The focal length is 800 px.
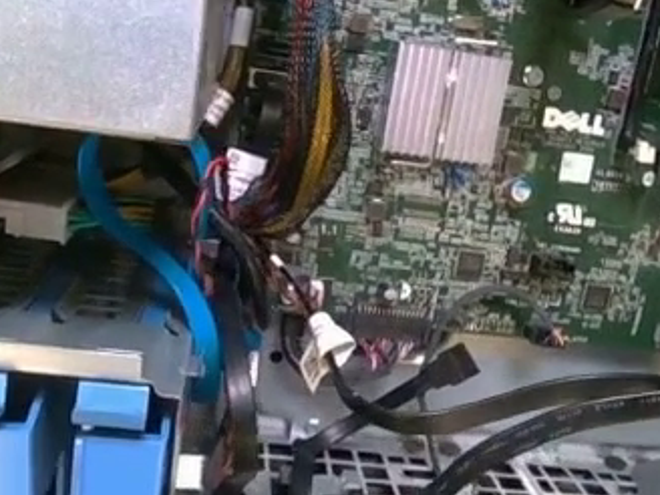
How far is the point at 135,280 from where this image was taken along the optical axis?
0.241m

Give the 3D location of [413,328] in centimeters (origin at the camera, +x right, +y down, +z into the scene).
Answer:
(3.4, 3.4, 32.6)

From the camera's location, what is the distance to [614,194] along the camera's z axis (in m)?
0.324

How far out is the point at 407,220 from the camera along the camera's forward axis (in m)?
0.317

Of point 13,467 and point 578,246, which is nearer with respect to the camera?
point 13,467

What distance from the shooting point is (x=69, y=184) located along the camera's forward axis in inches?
9.22

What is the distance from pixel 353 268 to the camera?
1.049 feet

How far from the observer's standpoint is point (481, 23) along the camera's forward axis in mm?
300

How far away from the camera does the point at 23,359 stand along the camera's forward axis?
17.6 cm

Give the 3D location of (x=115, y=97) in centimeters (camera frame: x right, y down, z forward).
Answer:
(-4.1, -2.9, 15.4)

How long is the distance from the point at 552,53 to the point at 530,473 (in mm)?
180

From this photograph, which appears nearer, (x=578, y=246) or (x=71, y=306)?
(x=71, y=306)

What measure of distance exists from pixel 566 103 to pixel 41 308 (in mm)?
211

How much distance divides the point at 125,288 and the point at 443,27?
0.503ft

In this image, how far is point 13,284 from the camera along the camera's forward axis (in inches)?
8.56

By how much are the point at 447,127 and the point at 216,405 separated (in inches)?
5.33

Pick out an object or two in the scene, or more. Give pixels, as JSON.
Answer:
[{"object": "flat black disk wire", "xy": [542, 405]}, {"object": "blue cable", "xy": [188, 300]}]

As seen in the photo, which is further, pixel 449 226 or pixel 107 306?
pixel 449 226
